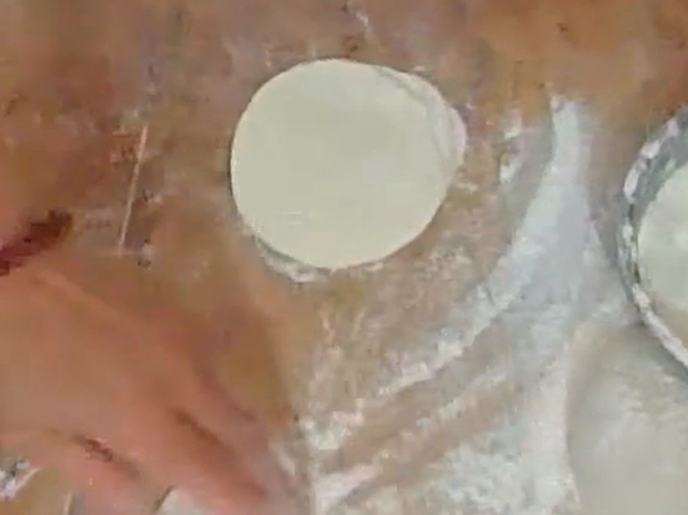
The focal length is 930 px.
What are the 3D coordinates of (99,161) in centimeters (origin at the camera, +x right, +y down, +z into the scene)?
(-12.3, -4.9, 47.8)

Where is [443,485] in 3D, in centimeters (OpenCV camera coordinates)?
(4.6, 10.4, 42.5)

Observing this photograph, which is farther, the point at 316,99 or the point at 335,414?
the point at 316,99

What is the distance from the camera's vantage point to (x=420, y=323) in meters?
0.448

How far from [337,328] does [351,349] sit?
1.2 centimetres

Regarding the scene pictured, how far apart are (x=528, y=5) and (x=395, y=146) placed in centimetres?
11.8

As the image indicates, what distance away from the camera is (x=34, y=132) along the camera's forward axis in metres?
0.482

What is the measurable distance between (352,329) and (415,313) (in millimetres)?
31

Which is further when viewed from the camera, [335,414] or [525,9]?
[525,9]

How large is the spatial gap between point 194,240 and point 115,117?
0.080 meters

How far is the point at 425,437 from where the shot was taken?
1.415ft

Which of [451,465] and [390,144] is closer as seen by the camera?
[451,465]

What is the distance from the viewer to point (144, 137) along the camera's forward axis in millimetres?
481

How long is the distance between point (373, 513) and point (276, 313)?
10.3 centimetres

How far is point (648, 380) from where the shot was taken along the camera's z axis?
403 mm

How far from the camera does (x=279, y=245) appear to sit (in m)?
0.462

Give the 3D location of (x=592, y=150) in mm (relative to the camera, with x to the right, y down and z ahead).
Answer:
(129, -56, 477)

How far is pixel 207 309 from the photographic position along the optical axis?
0.451 meters

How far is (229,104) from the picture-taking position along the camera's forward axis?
1.595ft

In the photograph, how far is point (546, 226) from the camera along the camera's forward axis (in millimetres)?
463
